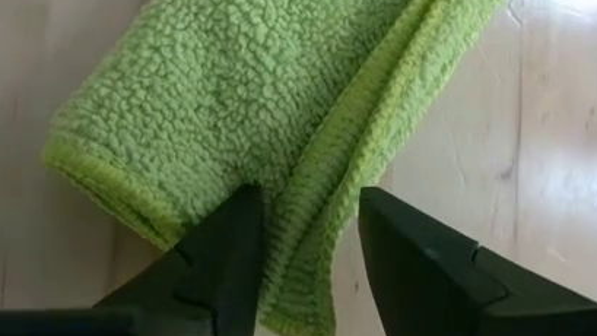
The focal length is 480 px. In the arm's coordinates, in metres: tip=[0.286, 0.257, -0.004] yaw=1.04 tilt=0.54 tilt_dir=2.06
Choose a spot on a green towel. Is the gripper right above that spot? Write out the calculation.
Green towel: at (264, 85)
Spot straight below the gripper: (322, 205)
Offset right in the image ≈ -0.015 m
Offset up in the image ≈ 0.026 m
Image right, in the arm's axes = (cos(yaw), sin(yaw)) = (cos(1.04), sin(1.04)) = (0.506, 0.862)
Image up, in the arm's axes = (-sin(yaw), cos(yaw)) = (-0.862, 0.506)
Move = offset right × image right + offset up × image up = -0.015 × (0.506, 0.862) + 0.026 × (-0.862, 0.506) = (-0.030, 0.000) m
New position = tip + move = (0.286, 0.257) + (-0.030, 0.000) = (0.256, 0.257) m
Distance to move = √((-0.030)² + 0.000²) = 0.030 m
Lined up (within 0.02 m)? 0.030 ≥ 0.02, so no
